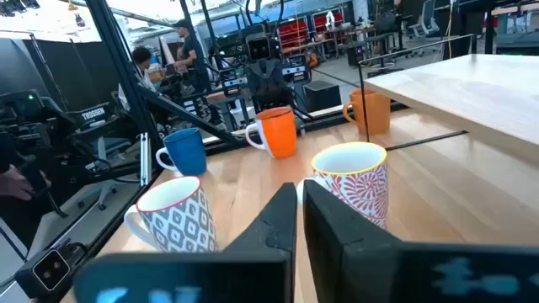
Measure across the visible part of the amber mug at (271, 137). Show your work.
Physical size ≈ 11.1 cm
Edges: (271, 108), (271, 156)
Apparent size = 156 − 108 = 48 px
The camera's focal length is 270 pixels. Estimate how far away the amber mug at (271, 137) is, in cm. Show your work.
Depth = focal length × physical size / apparent size = 270 × 11.1 / 48 = 62.4 cm
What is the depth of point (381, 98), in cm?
60.0
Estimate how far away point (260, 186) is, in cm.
53.1
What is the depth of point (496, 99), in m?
0.252
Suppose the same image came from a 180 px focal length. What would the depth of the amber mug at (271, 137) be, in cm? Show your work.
Depth = focal length × physical size / apparent size = 180 × 11.1 / 48 = 41.6 cm
